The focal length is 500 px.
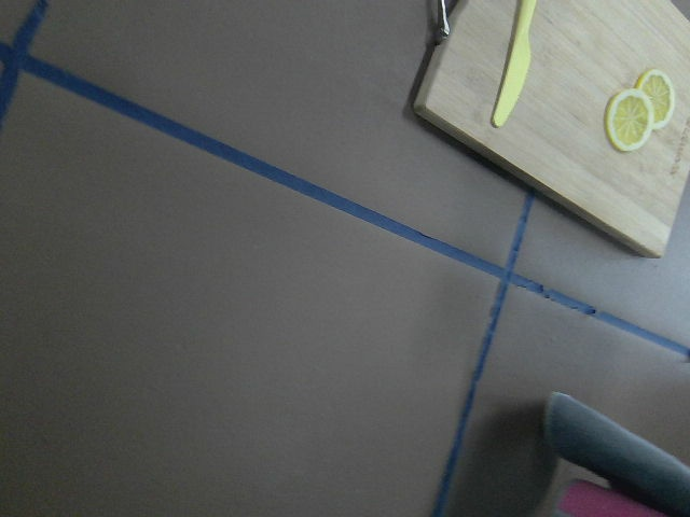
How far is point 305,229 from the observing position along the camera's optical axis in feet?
1.191

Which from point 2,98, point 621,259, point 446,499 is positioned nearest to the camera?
point 2,98

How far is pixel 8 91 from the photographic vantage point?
0.964ft

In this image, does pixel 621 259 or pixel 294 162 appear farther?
pixel 621 259

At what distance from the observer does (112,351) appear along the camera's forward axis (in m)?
0.317

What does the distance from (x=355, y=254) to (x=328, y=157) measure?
7.5cm

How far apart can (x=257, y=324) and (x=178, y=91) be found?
0.542ft

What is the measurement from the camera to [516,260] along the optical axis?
0.432m

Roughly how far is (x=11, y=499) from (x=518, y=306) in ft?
1.272

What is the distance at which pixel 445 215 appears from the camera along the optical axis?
40.6cm

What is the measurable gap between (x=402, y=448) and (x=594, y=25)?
0.398 meters

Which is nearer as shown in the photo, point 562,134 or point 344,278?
point 344,278

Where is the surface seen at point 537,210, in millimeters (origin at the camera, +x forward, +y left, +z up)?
(440, -168, 45)

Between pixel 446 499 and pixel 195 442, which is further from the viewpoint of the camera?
pixel 446 499

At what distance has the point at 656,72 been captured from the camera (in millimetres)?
468

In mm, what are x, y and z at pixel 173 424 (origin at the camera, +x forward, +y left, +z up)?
(331, 114, -108)

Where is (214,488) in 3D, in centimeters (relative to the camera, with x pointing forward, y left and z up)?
(34.0, 8.9, -15.4)

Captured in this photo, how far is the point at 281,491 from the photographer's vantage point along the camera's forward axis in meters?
0.357

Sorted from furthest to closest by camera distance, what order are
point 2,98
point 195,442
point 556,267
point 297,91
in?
1. point 556,267
2. point 297,91
3. point 195,442
4. point 2,98

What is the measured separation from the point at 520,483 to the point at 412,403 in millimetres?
132

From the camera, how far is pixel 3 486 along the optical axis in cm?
29.5

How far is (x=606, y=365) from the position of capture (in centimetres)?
47.0

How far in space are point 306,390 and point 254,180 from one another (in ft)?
0.508
